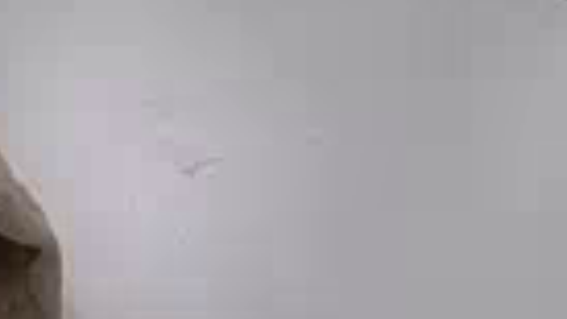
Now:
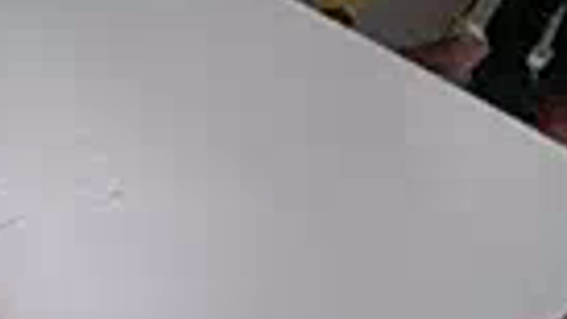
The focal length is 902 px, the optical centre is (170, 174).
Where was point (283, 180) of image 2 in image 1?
[488, 137]
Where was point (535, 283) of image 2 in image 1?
out of view
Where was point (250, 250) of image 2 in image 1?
[464, 208]
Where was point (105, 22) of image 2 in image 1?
out of view
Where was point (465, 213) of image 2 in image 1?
out of view
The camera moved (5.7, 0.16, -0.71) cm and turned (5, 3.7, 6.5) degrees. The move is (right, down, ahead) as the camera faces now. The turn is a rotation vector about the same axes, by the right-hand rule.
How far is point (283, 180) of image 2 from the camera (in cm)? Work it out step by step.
Match in image 1: (488, 137)
Lens distortion: small
Without the rotation = (488, 137) rotated by (-5, -3.7, -6.5) degrees = (422, 184)
Parallax in x = 422 - 283 = 139 px
Pixels from centre = 422 - 170 = 252 px
Depth = (focal length * move right - pixels from centre * move ahead) / parallax = (902 * 5.7 - 252 * (-0.71)) / 139 = (5141.4 - (-178.92)) / 139 = 5320.32 / 139 = 38.3 cm
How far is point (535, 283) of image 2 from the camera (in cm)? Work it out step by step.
Match in image 1: out of view, so can't triangulate
Depth by eye ~ 35.2 cm
